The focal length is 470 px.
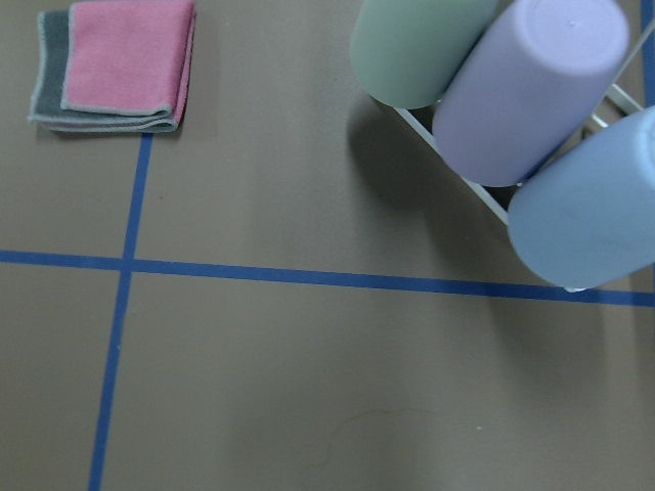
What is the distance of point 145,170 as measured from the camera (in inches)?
15.52

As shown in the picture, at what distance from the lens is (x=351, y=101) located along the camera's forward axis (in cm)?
38.5

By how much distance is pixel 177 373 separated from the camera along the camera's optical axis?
36.1cm

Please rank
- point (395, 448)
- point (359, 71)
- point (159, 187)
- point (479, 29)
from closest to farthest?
point (479, 29) < point (359, 71) < point (395, 448) < point (159, 187)

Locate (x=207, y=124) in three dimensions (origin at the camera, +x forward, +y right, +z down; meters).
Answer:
(0.396, -0.101, -0.100)

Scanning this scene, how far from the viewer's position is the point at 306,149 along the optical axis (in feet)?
1.254

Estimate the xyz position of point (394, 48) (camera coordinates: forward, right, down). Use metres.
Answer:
(0.273, 0.039, -0.113)

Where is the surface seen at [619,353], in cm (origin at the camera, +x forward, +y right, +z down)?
(33.0, 20.5, 7.7)

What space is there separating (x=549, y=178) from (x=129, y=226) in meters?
0.312

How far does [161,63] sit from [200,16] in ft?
0.199

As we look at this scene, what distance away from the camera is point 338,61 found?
1.291 ft

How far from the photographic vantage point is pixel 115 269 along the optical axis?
38.2 centimetres

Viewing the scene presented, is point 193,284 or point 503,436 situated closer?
point 503,436

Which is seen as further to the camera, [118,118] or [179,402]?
[118,118]

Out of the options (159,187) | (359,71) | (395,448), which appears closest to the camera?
(359,71)

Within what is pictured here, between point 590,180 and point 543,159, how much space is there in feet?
0.180

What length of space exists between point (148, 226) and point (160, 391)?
13.0cm

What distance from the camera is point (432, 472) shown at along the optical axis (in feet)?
1.080

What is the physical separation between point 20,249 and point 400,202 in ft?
1.038

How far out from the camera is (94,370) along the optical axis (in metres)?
0.368

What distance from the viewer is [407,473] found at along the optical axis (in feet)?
1.086

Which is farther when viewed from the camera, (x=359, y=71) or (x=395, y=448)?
(x=395, y=448)

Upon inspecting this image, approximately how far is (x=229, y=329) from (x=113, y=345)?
9.5cm
